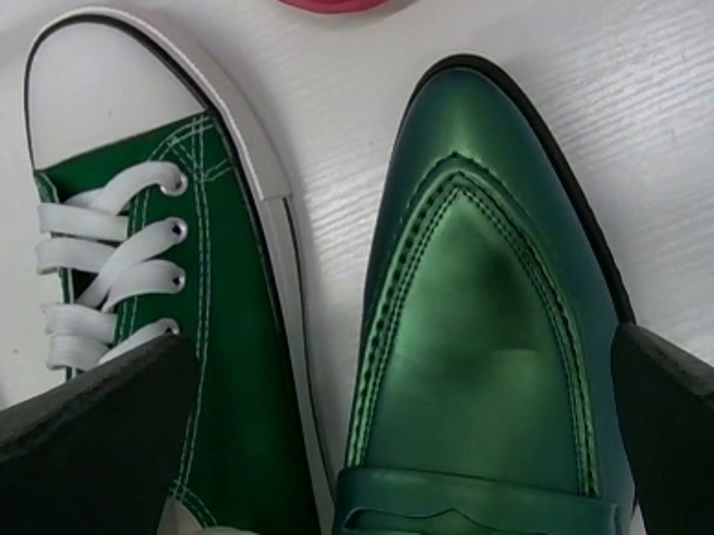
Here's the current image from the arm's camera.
The along-axis distance from the fingertips to the green sneaker @ [161, 181] works out to 9.9 centimetres.
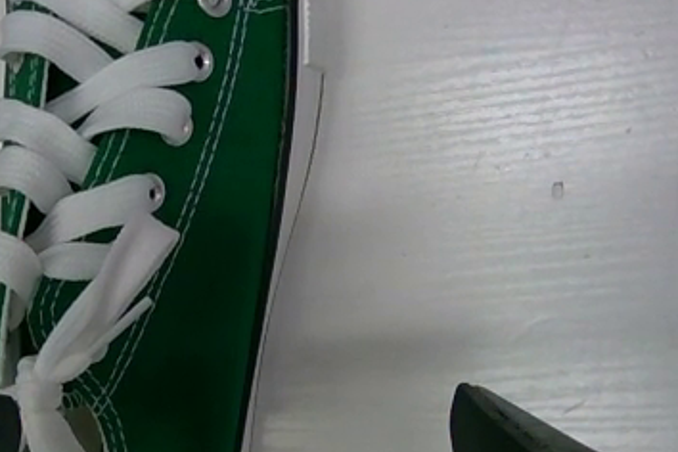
The along-axis distance from the fingertips to the green sneaker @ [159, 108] works out to 6.8 centimetres.
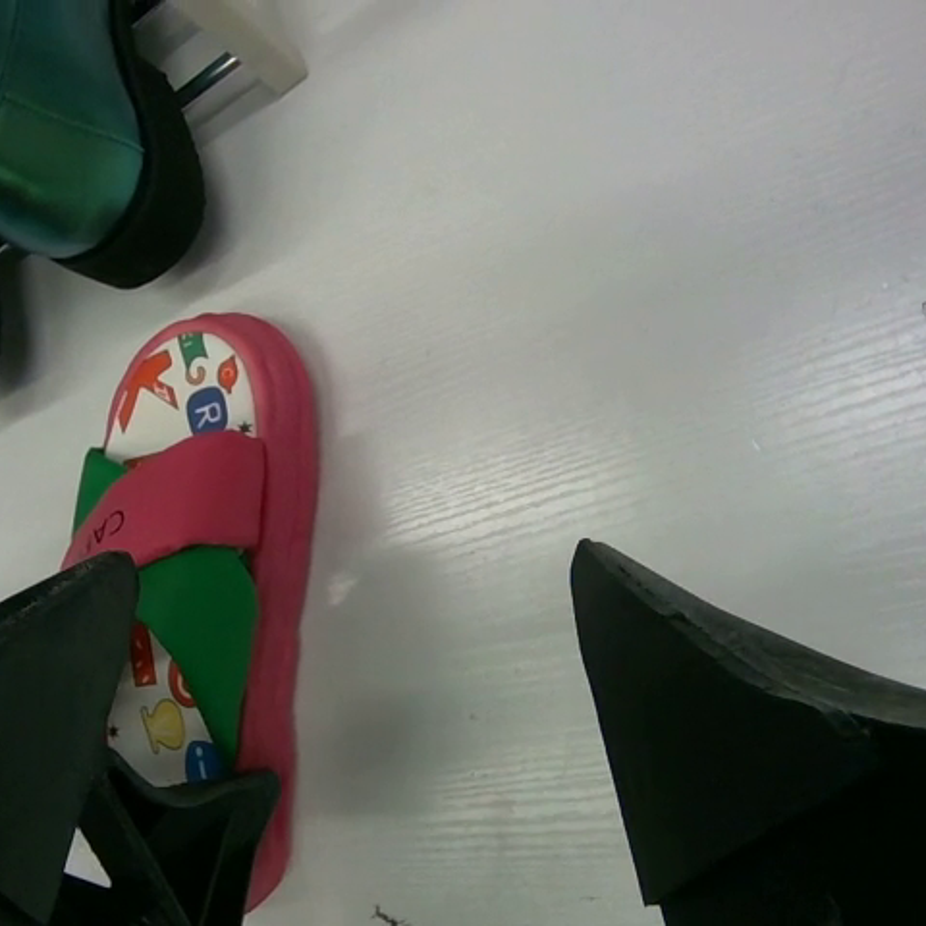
The along-axis distance from the fingertips to the flip-flop @ [201, 487] works out to 9.8 centimetres.
